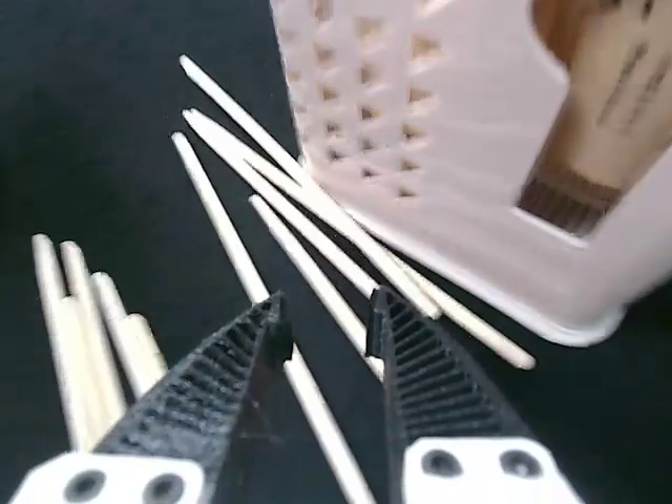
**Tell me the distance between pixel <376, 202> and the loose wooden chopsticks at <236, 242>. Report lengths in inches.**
~2.6 inches.

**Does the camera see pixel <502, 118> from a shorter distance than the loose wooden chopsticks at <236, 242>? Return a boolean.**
True

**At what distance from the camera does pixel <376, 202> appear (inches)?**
~7.5 inches.

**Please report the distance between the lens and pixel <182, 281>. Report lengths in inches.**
~8.0 inches.

